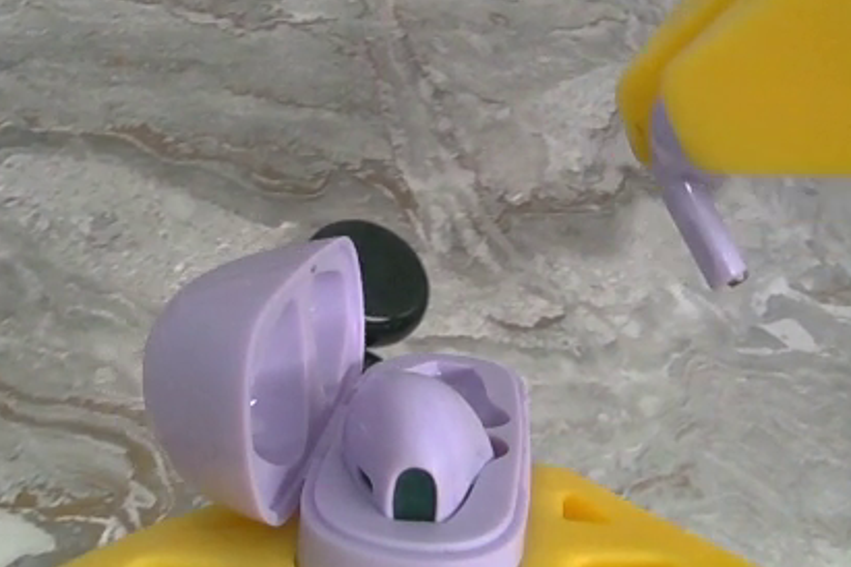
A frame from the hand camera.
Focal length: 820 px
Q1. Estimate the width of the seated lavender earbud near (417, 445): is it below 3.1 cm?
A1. Yep.

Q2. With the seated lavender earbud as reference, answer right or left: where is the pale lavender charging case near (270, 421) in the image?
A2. Left.

